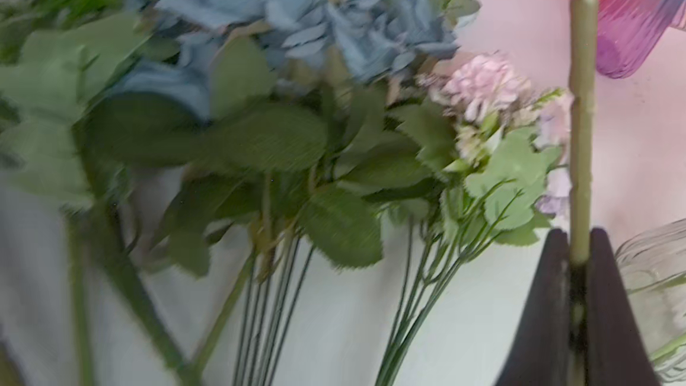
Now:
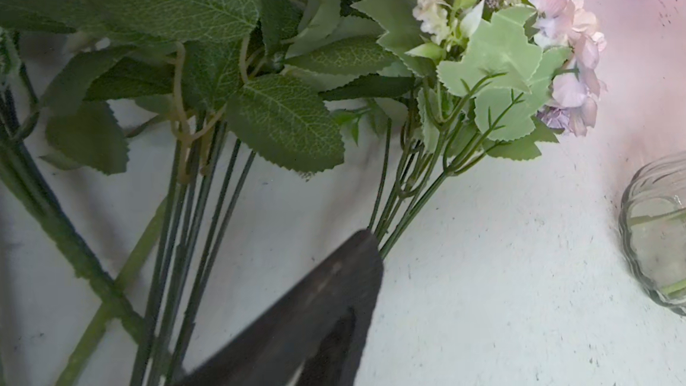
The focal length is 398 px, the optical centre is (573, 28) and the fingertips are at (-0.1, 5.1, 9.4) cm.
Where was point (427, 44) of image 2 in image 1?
[457, 160]
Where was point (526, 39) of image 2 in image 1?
[531, 149]
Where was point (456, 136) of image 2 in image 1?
[469, 227]
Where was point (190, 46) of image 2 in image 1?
[277, 172]
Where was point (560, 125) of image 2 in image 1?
[551, 210]
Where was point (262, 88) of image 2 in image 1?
[324, 199]
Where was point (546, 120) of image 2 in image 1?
[542, 208]
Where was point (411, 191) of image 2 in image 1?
[433, 278]
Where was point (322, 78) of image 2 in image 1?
[371, 188]
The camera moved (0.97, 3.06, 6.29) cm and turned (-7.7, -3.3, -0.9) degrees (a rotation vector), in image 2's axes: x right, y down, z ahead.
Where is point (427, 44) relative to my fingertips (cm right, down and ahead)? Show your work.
In image 1: (457, 160)
Lens distortion: small
With the camera's turn undone = (457, 160) rotated by (7.7, 3.3, 0.9) degrees = (483, 100)
Parallax in x = 483 - 427 = 56 px
Pixels from centre = 483 - 573 = -90 px
Depth = (focal length * move right - pixels from centre * move ahead) / parallax = (398 * 0.97 - (-90) * 6.29) / 56 = (386.06 - (-566.1)) / 56 = 952.16 / 56 = 17.0 cm
Right of the camera = (x - centre x) * depth / focal length = (427 - 573) * 17.0 / 398 = -6.2 cm
Down from the camera = (y - centre y) * depth / focal length = (44 - 28) * 17.0 / 398 = 0.7 cm
From the fingertips = (right, down, depth) - fingertips = (-6.2, 0.7, 17.0) - (-0.1, 5.1, 9.4) = (-6.1, -4.4, 7.6) cm
Between the fingers? no
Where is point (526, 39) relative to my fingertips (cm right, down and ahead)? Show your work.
In image 1: (531, 149)
Lens distortion: small, but non-square pixels can throw off triangulation
Depth by eye: about 18.7 cm
Right of the camera = (x - centre x) * depth / focal length = (526 - 573) * 18.7 / 398 = -2.2 cm
Down from the camera = (y - centre y) * depth / focal length = (39 - 28) * 18.7 / 398 = 0.5 cm
From the fingertips = (right, down, depth) - fingertips = (-2.2, 0.5, 18.7) - (-0.1, 5.1, 9.4) = (-2.1, -4.6, 9.3) cm
Between the fingers? no
